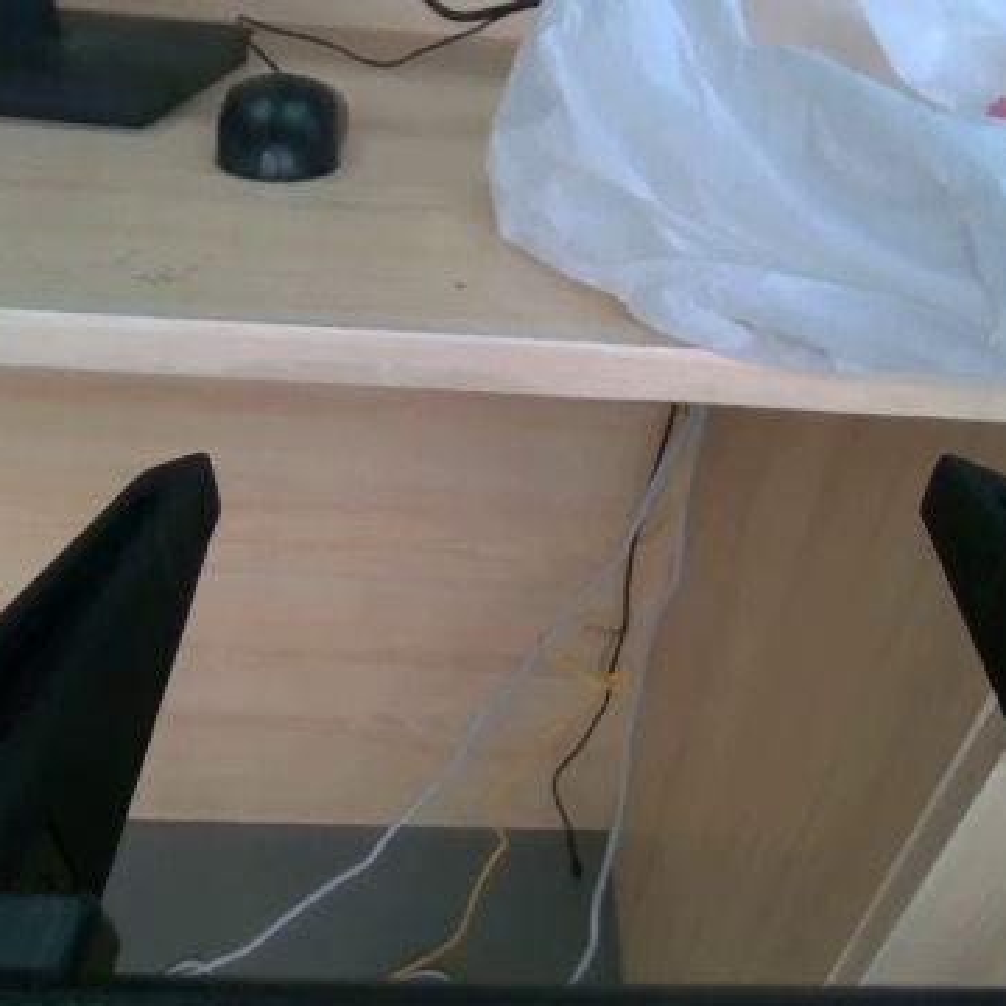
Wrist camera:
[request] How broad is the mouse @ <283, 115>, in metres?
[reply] 0.051
